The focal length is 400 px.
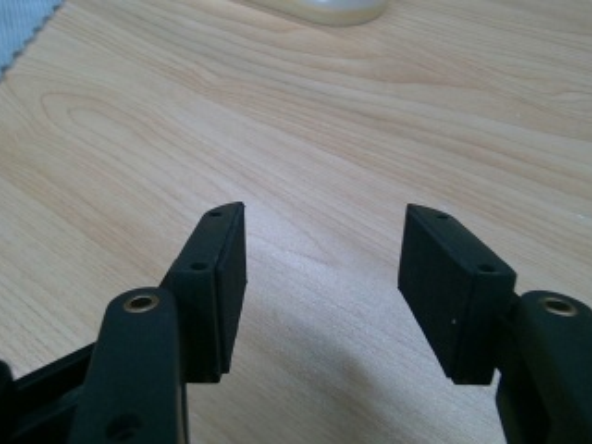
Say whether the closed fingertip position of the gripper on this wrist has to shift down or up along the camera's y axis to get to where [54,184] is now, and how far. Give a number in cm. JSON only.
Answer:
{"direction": "up", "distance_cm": 2.3}

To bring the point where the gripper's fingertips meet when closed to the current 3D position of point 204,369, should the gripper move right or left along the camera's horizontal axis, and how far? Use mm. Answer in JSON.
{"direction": "left", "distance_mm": 25}

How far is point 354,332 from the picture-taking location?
138 millimetres

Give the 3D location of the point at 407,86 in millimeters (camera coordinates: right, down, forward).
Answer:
(59, -72, 213)

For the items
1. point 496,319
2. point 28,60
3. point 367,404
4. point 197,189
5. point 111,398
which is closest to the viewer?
point 111,398

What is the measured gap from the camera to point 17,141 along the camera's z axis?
189mm

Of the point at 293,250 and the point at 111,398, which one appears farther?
the point at 293,250

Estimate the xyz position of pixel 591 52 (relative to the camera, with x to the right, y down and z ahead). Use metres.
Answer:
(0.172, -0.099, 0.234)

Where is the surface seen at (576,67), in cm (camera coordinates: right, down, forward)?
(15.7, -8.7, 22.5)

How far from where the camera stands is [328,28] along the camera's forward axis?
0.244 m

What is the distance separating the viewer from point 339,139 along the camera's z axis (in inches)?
7.46

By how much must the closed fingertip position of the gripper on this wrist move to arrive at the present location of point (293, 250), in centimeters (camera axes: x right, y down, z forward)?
(-0.9, 0.5, 4.3)

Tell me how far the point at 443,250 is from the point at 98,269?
12.6 cm

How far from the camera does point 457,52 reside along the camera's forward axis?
0.231 metres

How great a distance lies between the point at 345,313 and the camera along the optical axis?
0.142 metres

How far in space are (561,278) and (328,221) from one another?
0.089 metres

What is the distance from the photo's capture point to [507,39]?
0.241 m

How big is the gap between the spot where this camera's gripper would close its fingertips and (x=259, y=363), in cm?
4.9

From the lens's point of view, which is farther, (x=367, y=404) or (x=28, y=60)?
(x=28, y=60)

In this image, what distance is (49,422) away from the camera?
0.058m

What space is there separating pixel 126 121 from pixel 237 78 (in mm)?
62

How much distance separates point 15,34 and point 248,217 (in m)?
0.204

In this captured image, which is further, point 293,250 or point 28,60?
point 28,60

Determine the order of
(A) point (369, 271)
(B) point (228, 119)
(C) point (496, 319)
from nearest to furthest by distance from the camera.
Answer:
(C) point (496, 319)
(A) point (369, 271)
(B) point (228, 119)

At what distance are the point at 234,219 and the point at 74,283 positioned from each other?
3.50 inches

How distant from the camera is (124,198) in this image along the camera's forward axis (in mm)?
170

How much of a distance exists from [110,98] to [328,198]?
0.128 m
